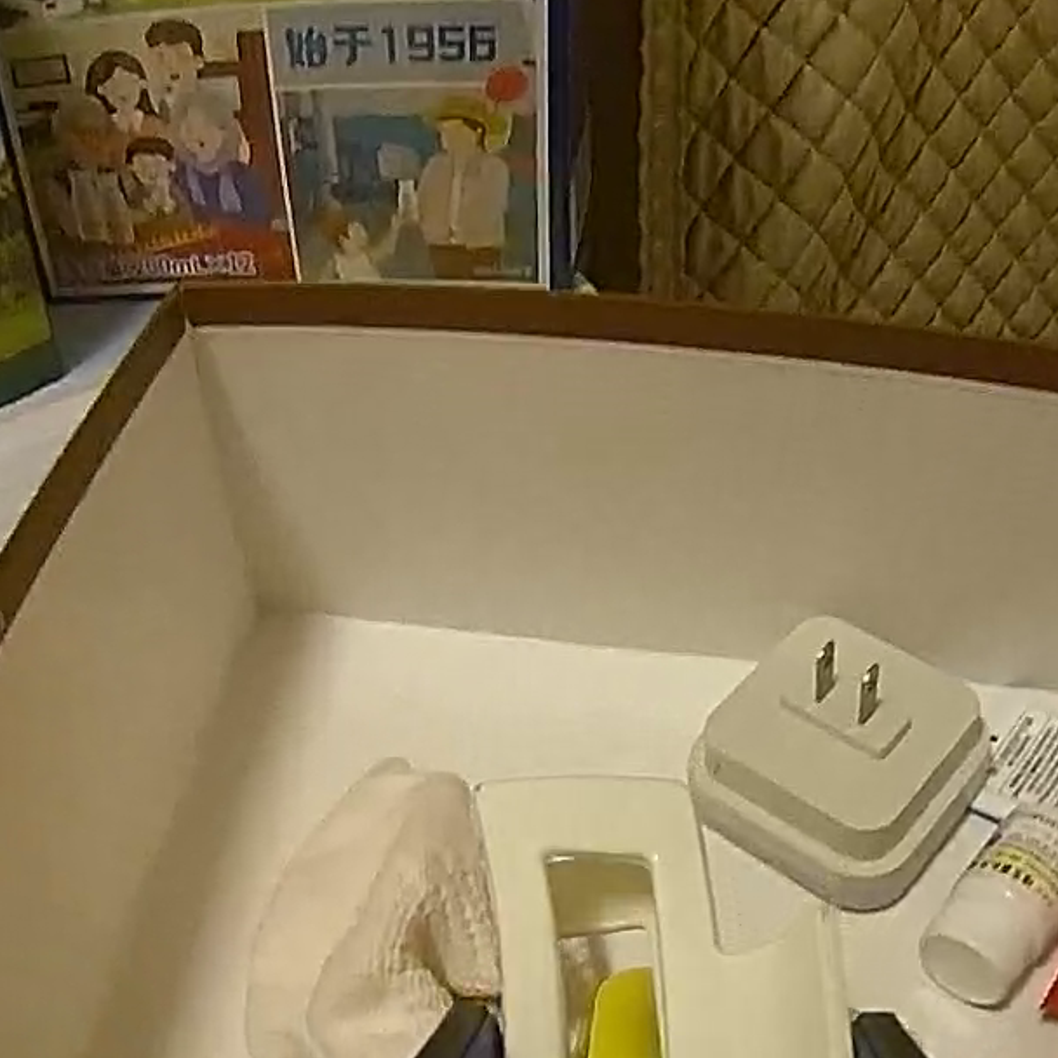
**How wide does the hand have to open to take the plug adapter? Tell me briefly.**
Something like 65 millimeters.

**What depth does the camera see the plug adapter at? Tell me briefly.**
It's roughly 315 millimeters from the lens.

